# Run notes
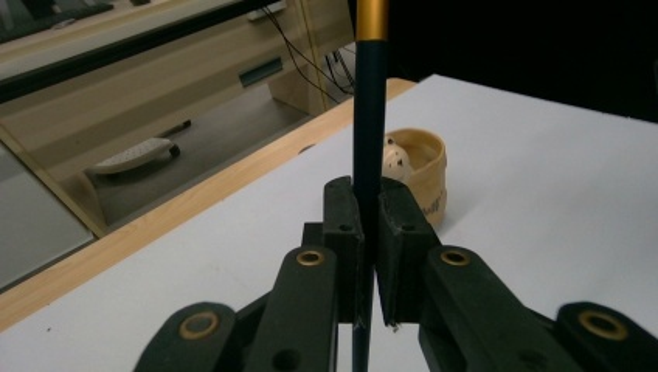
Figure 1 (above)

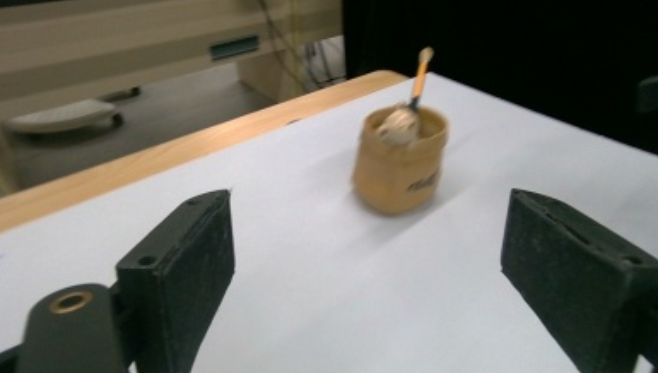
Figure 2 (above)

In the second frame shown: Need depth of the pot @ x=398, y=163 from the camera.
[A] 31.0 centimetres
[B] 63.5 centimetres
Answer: [A]
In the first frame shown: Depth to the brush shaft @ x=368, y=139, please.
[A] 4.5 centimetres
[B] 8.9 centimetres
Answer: [B]
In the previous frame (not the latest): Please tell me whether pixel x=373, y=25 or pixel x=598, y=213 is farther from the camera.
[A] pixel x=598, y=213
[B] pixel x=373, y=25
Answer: [A]
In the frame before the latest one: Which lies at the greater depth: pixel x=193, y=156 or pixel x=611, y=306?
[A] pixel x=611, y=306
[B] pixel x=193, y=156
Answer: [B]
